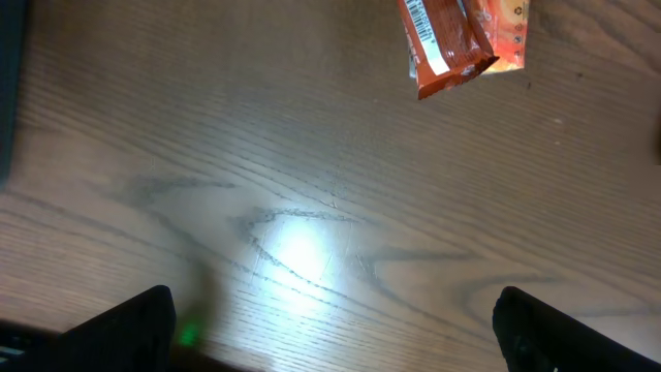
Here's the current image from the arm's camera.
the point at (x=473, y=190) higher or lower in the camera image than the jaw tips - higher
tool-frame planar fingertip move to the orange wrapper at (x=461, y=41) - right: 0.077 m, up: 0.062 m
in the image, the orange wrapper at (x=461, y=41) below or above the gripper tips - above
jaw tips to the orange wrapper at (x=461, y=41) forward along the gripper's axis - 0.146 m
